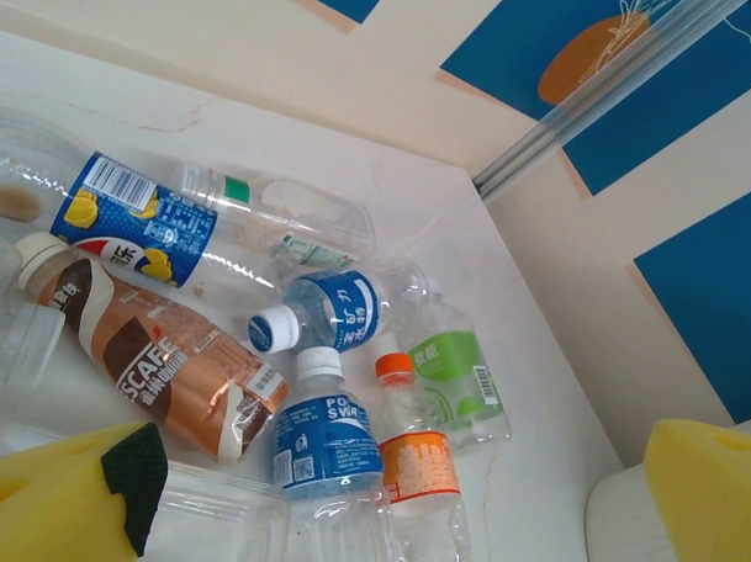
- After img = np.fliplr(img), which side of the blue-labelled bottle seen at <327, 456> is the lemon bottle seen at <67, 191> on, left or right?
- Right
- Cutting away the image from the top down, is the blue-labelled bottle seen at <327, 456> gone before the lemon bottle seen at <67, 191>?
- No
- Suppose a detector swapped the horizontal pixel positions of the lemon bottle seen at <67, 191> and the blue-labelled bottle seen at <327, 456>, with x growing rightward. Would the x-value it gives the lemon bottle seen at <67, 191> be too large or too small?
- Too large
